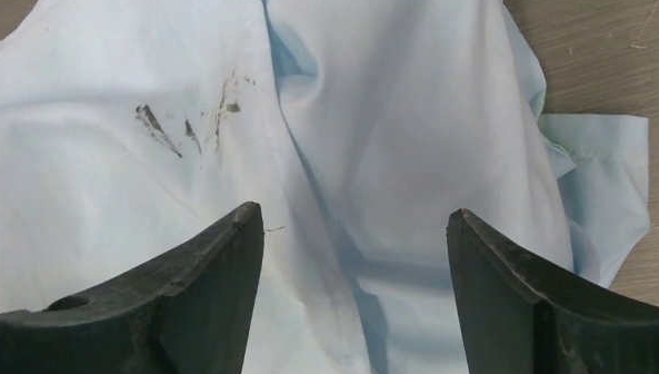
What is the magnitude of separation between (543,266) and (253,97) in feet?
0.406

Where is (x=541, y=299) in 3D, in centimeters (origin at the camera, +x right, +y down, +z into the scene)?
(3.4, 1.8, 7.5)

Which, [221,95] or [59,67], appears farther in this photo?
[59,67]

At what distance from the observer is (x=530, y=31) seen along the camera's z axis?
1.049 feet

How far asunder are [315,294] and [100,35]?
0.484ft

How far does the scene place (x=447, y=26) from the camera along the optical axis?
0.192 meters

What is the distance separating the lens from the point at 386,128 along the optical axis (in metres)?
0.190

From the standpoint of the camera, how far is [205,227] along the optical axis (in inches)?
7.68

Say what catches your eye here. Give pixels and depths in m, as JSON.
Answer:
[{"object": "pillowcase", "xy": [399, 110], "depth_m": 0.191}]

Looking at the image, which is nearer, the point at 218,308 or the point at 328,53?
the point at 218,308

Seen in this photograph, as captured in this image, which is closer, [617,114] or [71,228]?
[71,228]

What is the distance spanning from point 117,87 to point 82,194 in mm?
50

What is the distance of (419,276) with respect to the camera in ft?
0.637

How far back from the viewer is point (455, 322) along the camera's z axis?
0.190 m

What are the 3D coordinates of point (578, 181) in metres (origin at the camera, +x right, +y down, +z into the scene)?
(0.164, -0.003, 0.304)

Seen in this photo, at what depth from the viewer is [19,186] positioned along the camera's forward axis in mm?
229

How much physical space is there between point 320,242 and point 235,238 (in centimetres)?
7.0

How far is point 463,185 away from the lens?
0.194m
